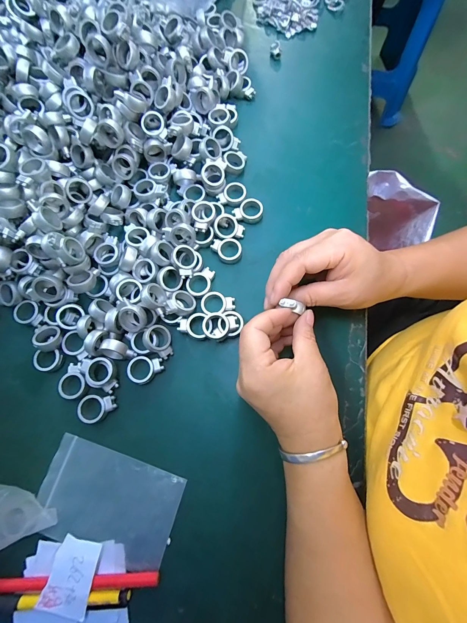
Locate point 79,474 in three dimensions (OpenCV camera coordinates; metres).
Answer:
(-0.141, 0.149, 0.258)

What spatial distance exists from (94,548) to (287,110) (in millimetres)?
507

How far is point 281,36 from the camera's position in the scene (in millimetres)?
391

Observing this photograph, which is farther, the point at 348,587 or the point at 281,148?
the point at 281,148

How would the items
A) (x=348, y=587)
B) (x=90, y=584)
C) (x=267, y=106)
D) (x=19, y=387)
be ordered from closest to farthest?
(x=348, y=587) < (x=90, y=584) < (x=19, y=387) < (x=267, y=106)

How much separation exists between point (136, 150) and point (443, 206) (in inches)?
48.52

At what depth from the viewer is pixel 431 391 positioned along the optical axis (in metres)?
0.203

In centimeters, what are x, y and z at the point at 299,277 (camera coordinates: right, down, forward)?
(5.4, -2.8, 23.2)

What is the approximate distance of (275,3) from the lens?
1.290ft

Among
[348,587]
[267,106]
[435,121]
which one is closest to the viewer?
[348,587]

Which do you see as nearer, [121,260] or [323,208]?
[121,260]

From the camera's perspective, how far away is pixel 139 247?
0.293 metres

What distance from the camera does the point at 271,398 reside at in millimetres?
200

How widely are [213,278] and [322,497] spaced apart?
211 millimetres

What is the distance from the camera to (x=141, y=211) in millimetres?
304

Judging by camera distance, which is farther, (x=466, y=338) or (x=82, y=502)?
(x=82, y=502)

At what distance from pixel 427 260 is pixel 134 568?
1.197 feet

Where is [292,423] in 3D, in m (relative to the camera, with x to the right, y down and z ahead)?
(0.042, 0.080, 0.201)

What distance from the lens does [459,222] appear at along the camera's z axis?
1.068 meters

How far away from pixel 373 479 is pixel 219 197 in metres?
0.303

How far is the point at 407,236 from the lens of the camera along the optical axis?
0.626 m

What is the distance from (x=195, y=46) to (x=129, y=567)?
56.4cm

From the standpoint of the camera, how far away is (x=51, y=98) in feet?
1.003
